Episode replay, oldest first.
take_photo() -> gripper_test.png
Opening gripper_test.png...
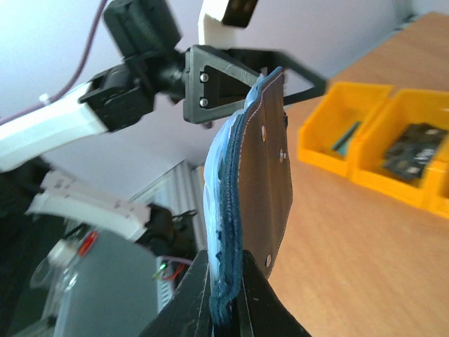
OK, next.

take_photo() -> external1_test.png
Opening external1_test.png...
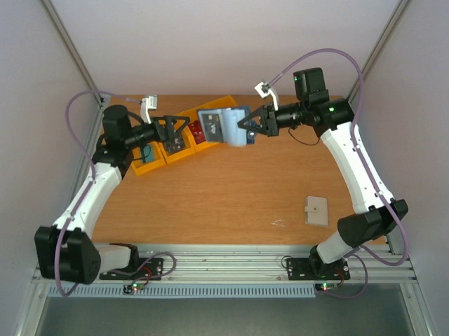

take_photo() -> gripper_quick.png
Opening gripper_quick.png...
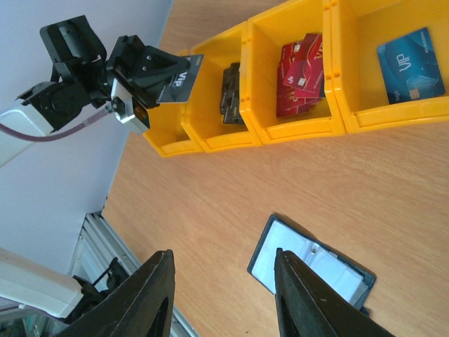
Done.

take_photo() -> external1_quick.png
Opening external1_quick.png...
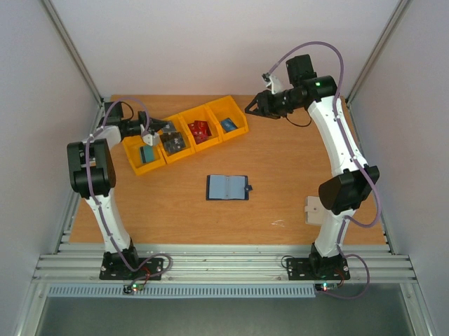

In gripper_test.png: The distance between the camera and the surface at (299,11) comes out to 66cm.
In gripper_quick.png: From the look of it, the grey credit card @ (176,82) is 39cm from the camera.
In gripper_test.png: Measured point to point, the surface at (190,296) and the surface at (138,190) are 90cm apart.
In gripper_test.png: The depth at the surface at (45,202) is 45cm.
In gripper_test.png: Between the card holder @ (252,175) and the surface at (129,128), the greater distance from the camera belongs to the surface at (129,128).
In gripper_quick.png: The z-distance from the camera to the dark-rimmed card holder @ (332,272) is 35cm.
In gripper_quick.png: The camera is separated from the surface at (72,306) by 50cm.
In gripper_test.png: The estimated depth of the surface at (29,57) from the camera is 60cm.
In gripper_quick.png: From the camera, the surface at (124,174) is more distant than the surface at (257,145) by 29cm.
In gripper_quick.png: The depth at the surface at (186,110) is 46cm.
